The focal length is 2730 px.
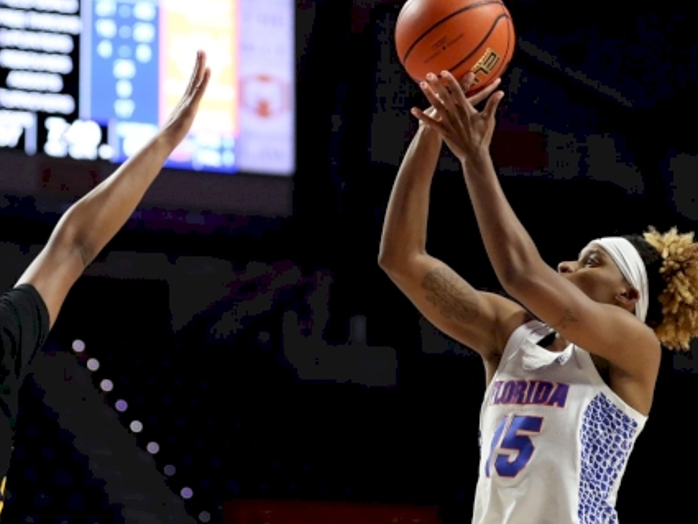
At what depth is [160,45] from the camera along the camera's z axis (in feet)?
49.4

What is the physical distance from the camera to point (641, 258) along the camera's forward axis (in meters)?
7.15

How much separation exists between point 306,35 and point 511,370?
9523 millimetres

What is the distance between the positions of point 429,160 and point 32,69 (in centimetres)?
766

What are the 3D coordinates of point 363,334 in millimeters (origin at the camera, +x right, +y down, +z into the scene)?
(88, 433, 16333)

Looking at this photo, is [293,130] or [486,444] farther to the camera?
[293,130]

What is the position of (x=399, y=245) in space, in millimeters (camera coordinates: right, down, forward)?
(136, -44, 7283)

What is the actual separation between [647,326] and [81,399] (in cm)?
821

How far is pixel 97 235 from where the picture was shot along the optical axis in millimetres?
5116

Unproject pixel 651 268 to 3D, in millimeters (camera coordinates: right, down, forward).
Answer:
(796, 17, 7212)

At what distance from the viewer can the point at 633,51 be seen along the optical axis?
676 inches

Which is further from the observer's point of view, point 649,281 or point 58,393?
point 58,393

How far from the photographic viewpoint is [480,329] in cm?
726

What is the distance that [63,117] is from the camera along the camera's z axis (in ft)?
47.6

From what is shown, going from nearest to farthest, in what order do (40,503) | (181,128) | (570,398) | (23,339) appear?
(23,339) → (181,128) → (570,398) → (40,503)

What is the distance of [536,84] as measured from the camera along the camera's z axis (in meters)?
17.0

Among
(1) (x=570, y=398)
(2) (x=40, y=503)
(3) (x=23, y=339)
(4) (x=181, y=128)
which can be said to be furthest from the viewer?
(2) (x=40, y=503)

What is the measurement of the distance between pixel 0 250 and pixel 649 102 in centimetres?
430

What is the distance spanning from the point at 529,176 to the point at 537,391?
987 cm

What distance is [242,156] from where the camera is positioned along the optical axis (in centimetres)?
1506

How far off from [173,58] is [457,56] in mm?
7957

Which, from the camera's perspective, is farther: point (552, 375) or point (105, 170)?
point (105, 170)

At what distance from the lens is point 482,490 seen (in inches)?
266
